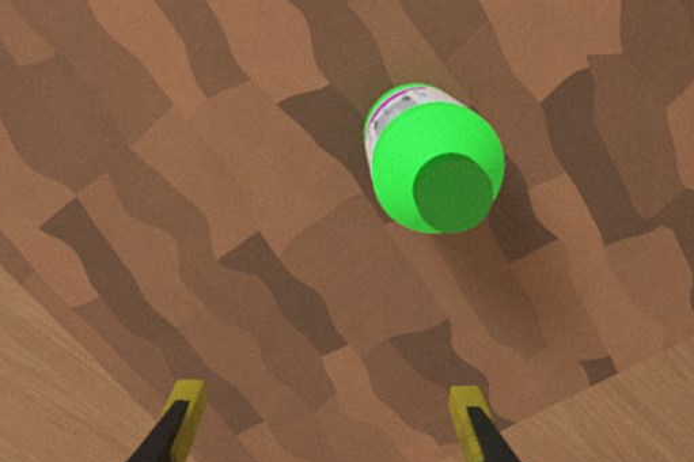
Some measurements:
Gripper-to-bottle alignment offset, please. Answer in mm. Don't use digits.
right by forty-one millimetres, then up by fifty-eight millimetres
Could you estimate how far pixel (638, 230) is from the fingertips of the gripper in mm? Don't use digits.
two hundred seventy-eight millimetres
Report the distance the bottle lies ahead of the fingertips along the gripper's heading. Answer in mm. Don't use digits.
seventy-six millimetres
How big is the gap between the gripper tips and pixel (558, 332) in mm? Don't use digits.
two hundred sixty-nine millimetres
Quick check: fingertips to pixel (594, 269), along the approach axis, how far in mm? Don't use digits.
one hundred ninety-six millimetres
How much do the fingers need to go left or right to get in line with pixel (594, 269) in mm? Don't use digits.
right by one hundred seventy-five millimetres
